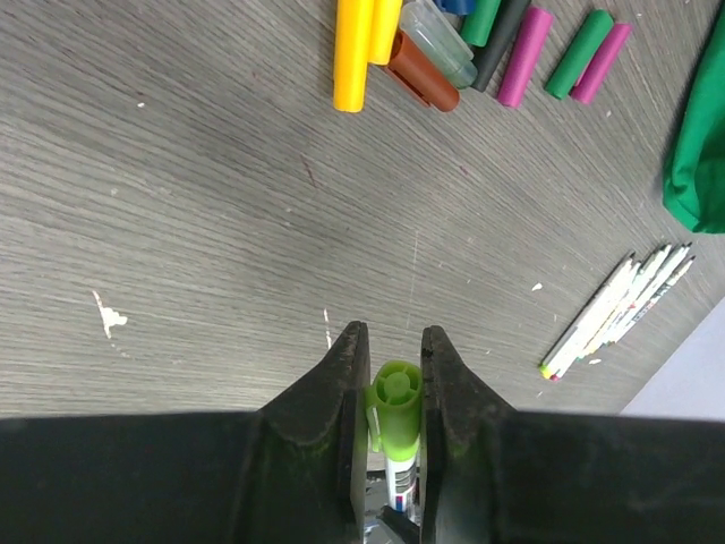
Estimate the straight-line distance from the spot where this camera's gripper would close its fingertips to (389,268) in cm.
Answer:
11.1

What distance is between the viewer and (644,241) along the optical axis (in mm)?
414

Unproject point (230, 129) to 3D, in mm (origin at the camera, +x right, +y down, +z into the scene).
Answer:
(-45, -49, 174)

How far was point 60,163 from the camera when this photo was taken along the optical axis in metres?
0.154

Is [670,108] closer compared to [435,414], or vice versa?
[435,414]

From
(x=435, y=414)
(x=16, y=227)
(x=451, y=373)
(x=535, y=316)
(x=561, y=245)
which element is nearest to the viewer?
(x=435, y=414)

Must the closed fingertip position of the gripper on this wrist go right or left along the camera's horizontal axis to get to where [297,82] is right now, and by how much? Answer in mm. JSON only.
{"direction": "left", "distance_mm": 32}

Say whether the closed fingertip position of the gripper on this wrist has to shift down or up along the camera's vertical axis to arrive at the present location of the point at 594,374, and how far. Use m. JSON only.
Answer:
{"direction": "down", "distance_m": 0.102}

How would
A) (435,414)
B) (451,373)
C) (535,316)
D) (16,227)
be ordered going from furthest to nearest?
1. (535,316)
2. (16,227)
3. (451,373)
4. (435,414)

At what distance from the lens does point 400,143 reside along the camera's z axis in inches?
8.44

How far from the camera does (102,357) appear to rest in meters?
0.200

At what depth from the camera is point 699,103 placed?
30.2cm

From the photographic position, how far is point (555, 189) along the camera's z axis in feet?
0.974

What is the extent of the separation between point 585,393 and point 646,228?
260 millimetres

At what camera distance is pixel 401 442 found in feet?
0.427

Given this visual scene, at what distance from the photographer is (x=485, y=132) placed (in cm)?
23.8

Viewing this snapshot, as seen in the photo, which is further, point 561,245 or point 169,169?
point 561,245

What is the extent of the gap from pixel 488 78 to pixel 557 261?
7.25 inches

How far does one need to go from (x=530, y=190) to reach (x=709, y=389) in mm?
623

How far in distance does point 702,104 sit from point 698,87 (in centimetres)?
1.3

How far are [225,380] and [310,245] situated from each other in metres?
0.081

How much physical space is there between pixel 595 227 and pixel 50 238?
1.091ft

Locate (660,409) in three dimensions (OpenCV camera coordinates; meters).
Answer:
(0.467, 0.215, 0.725)

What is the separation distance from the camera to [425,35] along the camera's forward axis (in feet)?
0.593

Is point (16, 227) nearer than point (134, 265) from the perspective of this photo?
Yes

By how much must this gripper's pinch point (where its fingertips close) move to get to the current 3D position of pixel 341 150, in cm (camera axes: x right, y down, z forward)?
(-1.7, -6.8, 5.2)

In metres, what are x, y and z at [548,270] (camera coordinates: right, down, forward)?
(0.138, -0.001, 0.352)
